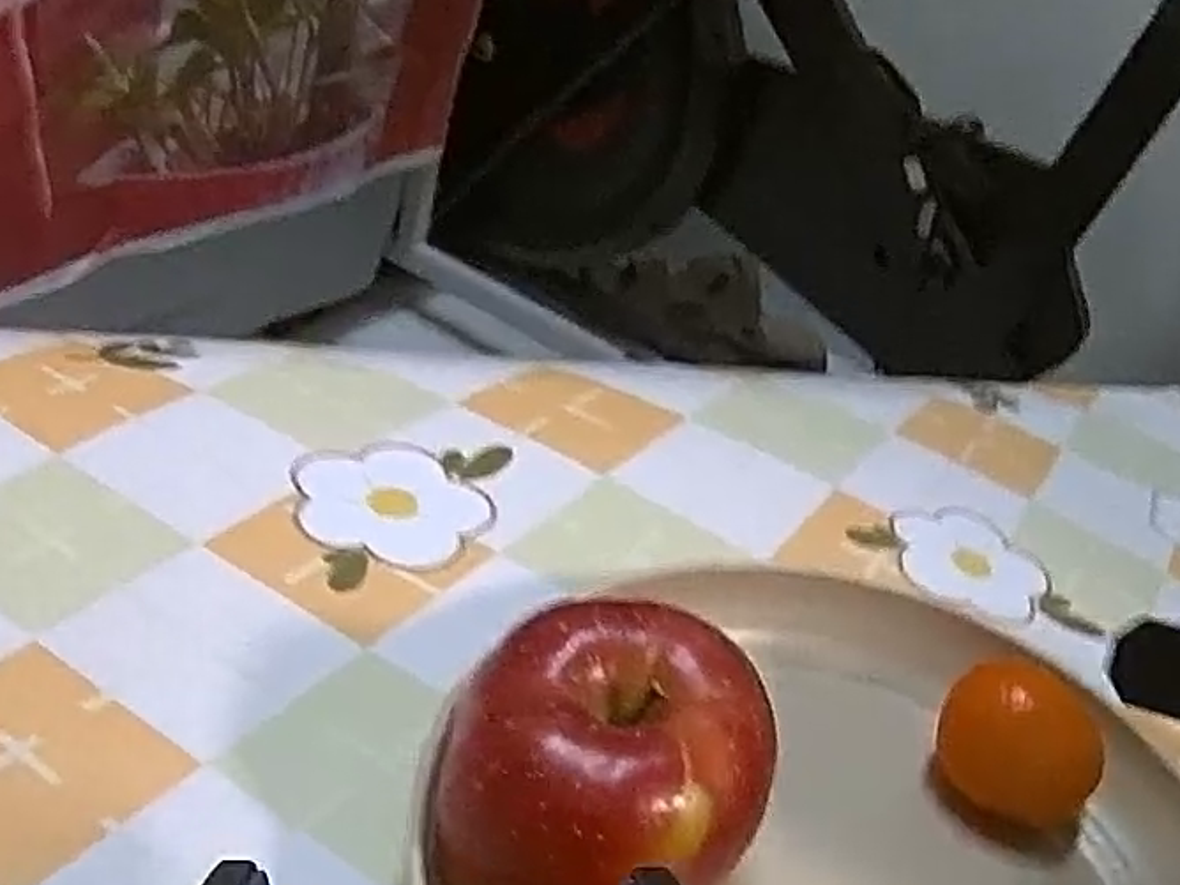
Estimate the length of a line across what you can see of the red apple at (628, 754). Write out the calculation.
Actual span ≈ 6.5 cm
Opposite edges: (427, 805), (775, 718)
Span in pixels = √((775 - 427)² + (805 - 718)²) = 359 px
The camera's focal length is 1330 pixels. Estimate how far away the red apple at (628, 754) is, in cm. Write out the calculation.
Distance = focal length · actual span / span in pixels = 1330 · 6.5 / 359 = 24.1 cm
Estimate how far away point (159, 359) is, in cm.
40.7
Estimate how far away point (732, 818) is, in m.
0.226
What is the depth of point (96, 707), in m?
0.287
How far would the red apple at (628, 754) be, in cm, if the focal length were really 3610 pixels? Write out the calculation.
Distance = focal length · actual span / span in pixels = 3610 · 6.5 / 359 = 65.4 cm
